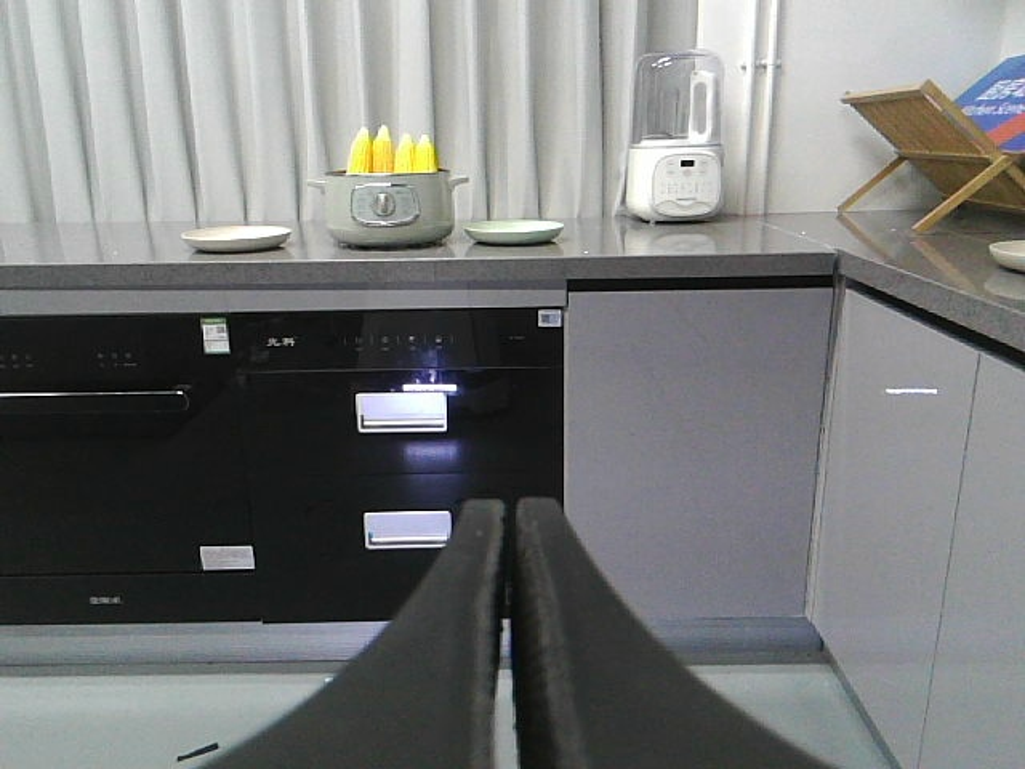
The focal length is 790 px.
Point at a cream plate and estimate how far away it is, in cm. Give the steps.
Pixel: (233, 239)
Opposite edges: (183, 239), (285, 239)
Span in pixels = 285 - 183 = 102 px
Physical span ≈ 17.9 cm
Distance = focal length * physical span / span in pixels = 790 * 17.9 / 102 = 138.6 cm
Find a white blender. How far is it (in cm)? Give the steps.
Pixel: (675, 159)
Opposite edges: (673, 53), (673, 220)
Span in pixels = 220 - 53 = 167 px
Physical span ≈ 35.7 cm
Distance = focal length * physical span / span in pixels = 790 * 35.7 / 167 = 168.9 cm
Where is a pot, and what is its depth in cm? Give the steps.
Pixel: (372, 209)
Opposite edges: (326, 209), (452, 207)
Span in pixels = sqrt((452 - 326)^2 + (209 - 207)^2) = 126 px
Physical span ≈ 23.1 cm
Distance = focal length * physical span / span in pixels = 790 * 23.1 / 126 = 144.8 cm
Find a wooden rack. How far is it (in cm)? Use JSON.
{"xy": [934, 136], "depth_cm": 157.7}
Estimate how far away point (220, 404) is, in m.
1.426
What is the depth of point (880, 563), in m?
1.221
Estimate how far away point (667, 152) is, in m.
1.712
